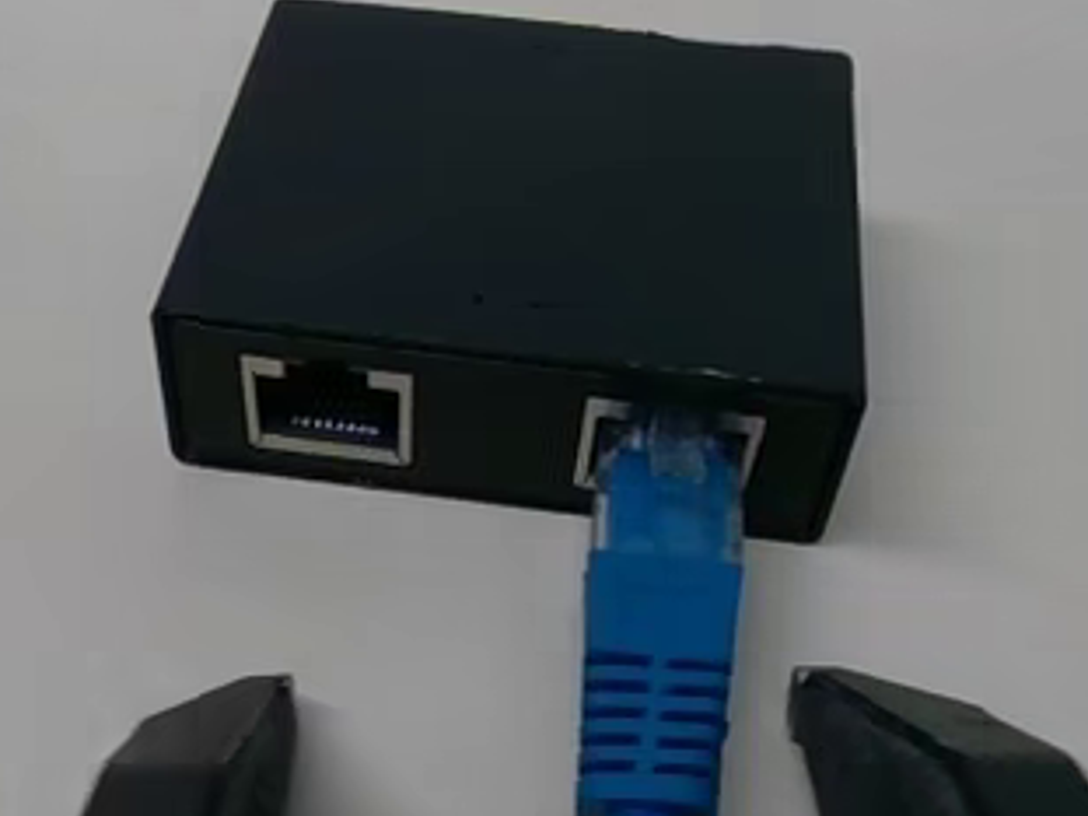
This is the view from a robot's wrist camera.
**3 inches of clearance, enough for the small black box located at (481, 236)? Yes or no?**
yes

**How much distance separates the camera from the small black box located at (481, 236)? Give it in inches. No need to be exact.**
The depth is 5 inches.

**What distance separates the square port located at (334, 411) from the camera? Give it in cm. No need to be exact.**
It's roughly 11 centimetres from the lens.

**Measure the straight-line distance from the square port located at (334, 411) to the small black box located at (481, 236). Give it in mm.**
Close to 19 millimetres.

